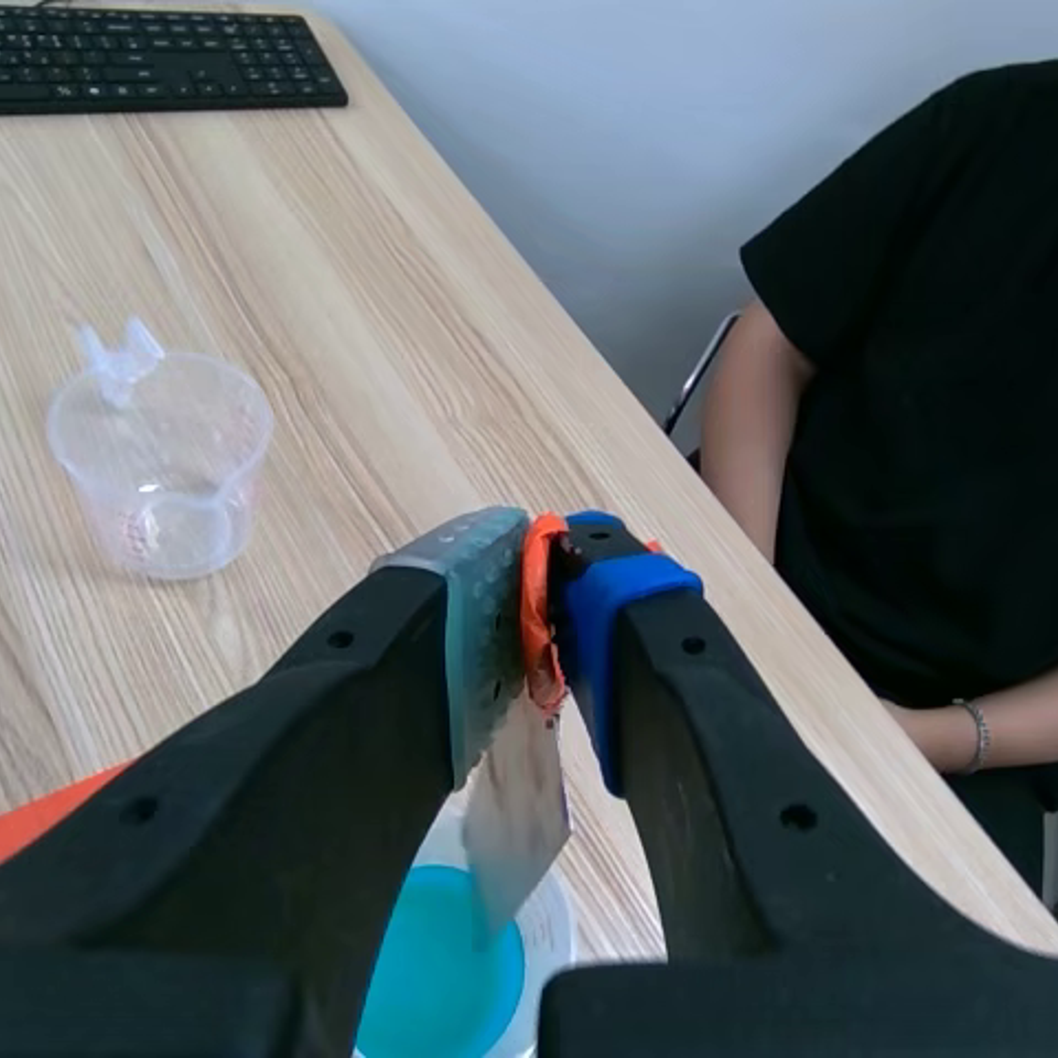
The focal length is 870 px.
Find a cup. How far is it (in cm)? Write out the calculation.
Position in the image: (159, 435)
Endpoints: (110, 559), (202, 356)
Apparent span = √((202 − 110)² + (559 − 356)²) = 223 px
Real span ≈ 11.1 cm
Distance = focal length × real span ÷ apparent span = 870 × 11.1 ÷ 223 = 43.3 cm
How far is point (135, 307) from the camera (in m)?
0.540
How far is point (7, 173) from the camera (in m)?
0.572
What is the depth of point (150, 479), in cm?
46.9
